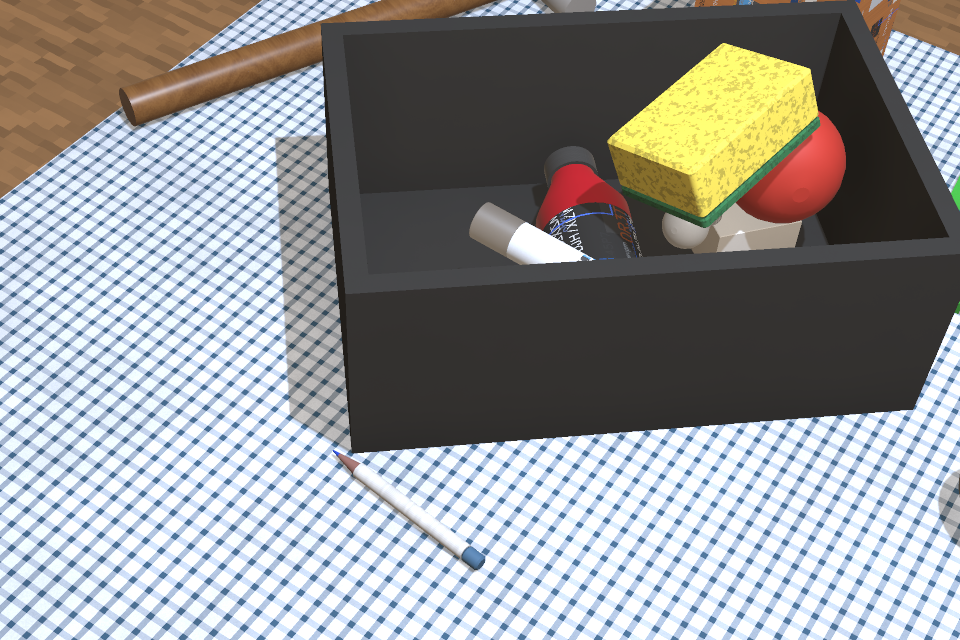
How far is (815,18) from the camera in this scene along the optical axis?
0.810 m

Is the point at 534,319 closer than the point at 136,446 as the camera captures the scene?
Yes

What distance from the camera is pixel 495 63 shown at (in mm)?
805

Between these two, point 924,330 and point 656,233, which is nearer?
point 924,330

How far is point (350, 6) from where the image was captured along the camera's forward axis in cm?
99.3

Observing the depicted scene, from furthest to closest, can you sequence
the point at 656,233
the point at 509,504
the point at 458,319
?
the point at 656,233, the point at 509,504, the point at 458,319

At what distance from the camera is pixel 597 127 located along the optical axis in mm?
850

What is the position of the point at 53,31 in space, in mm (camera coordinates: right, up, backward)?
(-583, 395, -1984)

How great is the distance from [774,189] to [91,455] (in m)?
0.380

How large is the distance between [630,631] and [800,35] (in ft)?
1.160

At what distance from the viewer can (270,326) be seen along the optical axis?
796 mm

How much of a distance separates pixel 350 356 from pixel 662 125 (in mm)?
197

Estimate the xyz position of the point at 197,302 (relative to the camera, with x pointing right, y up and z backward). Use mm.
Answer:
(-157, 10, -806)

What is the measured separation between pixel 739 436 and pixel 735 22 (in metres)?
0.231

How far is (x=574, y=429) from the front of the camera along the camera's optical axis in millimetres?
750

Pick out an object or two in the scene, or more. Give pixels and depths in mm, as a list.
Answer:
- pen [414,512]: 710 mm

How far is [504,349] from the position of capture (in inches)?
27.37

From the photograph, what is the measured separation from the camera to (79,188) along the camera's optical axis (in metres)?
0.863
